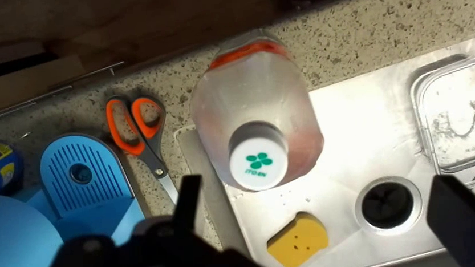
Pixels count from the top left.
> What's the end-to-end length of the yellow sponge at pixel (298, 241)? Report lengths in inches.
roughly 4.1 inches
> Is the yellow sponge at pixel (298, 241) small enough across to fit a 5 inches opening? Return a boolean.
true
